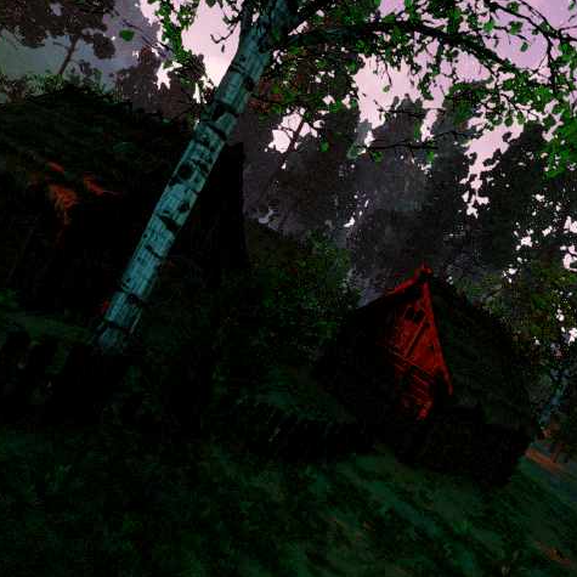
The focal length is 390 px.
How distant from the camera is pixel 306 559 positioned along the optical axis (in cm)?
693

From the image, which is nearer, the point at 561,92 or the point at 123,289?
the point at 123,289

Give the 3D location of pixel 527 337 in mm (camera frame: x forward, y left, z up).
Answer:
(19093, -12016, -2466)

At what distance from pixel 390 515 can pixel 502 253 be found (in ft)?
200

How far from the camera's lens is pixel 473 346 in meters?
18.5

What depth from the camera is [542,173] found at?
62.1 metres

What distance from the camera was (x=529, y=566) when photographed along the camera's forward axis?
37.8ft

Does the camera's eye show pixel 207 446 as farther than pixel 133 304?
Yes

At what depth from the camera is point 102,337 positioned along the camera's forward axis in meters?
6.75

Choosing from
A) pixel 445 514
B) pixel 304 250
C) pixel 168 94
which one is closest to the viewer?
pixel 445 514

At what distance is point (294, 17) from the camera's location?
6.46 m

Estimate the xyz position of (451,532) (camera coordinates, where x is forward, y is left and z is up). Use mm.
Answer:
(11138, -4871, -7304)

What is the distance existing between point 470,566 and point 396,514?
2163 mm

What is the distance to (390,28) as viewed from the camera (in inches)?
337

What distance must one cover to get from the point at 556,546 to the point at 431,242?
2236 inches

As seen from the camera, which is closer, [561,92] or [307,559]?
[307,559]

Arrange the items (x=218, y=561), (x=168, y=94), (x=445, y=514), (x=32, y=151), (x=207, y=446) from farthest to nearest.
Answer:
(x=168, y=94), (x=32, y=151), (x=445, y=514), (x=207, y=446), (x=218, y=561)

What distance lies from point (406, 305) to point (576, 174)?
50.9 metres

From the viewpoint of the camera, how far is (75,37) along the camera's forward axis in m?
63.0

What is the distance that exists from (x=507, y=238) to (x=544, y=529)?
5526 centimetres

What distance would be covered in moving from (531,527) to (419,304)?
10490mm

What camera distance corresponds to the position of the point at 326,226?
73.1 m

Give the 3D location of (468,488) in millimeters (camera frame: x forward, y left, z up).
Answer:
(16387, -7877, -8786)
